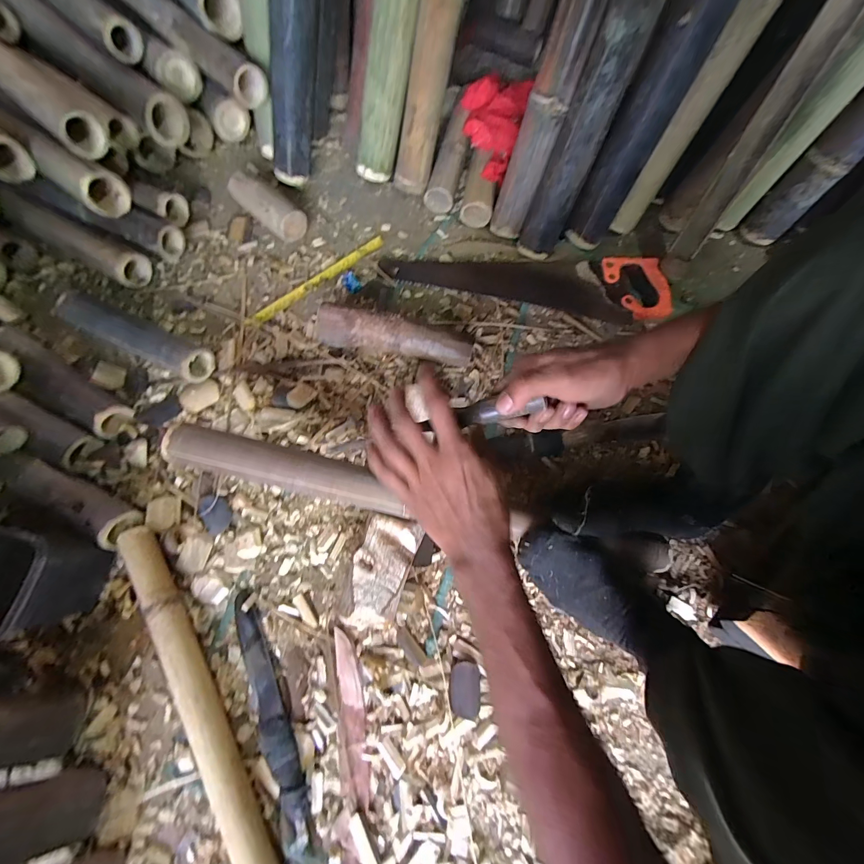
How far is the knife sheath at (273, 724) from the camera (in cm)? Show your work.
Opposite edges: (244, 589), (303, 857)
Actual size: about 34.6 cm
Apparent size = sqrt((303 - 244)^2 + (857 - 589)^2) = 274 px
Focal length: about 370 px
Depth = focal length * actual size / apparent size = 370 * 34.6 / 274 = 46.7 cm
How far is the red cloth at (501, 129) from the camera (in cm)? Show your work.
Opposite edges: (528, 79), (495, 184)
Actual size: about 20.6 cm
Apparent size = sqrt((528 - 495)^2 + (184 - 79)^2) = 110 px
Depth = focal length * actual size / apparent size = 370 * 20.6 / 110 = 69.3 cm
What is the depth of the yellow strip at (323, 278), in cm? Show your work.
Opposite edges: (249, 324), (383, 239)
Actual size: about 29.0 cm
Apparent size = sqrt((383 - 249)^2 + (324 - 239)^2) = 159 px
Depth = focal length * actual size / apparent size = 370 * 29.0 / 159 = 67.5 cm
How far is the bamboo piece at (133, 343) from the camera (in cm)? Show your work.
Opposite edges: (56, 302), (214, 371)
Actual size: about 28.5 cm
Apparent size = sqrt((214 - 56)^2 + (371 - 302)^2) = 172 px
Depth = focal length * actual size / apparent size = 370 * 28.5 / 172 = 61.3 cm
